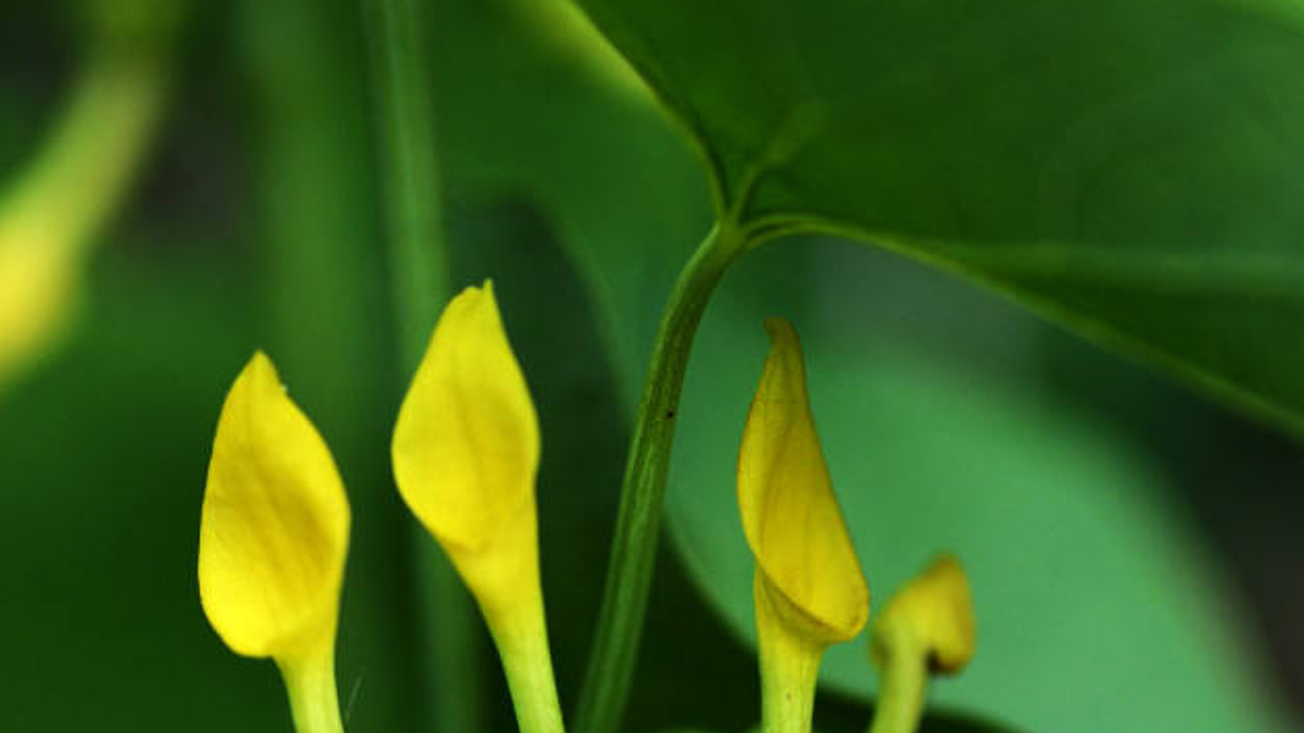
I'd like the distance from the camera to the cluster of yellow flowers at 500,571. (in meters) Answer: Approximately 0.140 meters
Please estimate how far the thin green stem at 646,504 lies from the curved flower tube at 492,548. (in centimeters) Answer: Approximately 1.2 centimeters
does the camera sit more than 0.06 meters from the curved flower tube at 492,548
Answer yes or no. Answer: Yes
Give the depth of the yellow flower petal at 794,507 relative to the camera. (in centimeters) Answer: Approximately 14.1 centimeters
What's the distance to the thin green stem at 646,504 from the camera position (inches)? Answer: Approximately 5.8 inches
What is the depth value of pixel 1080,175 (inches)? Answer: Approximately 5.6 inches
